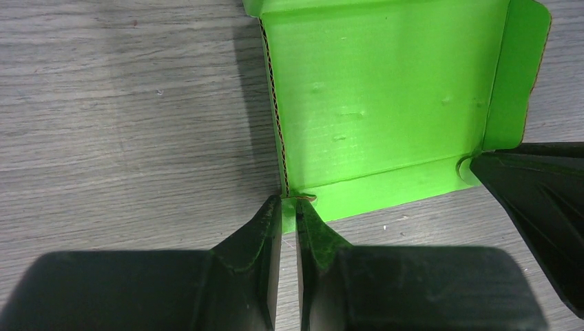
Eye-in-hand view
How far left/right must the TCP travel to sit in line with the box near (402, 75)? A rough figure will do. -> Right by 53 millimetres.
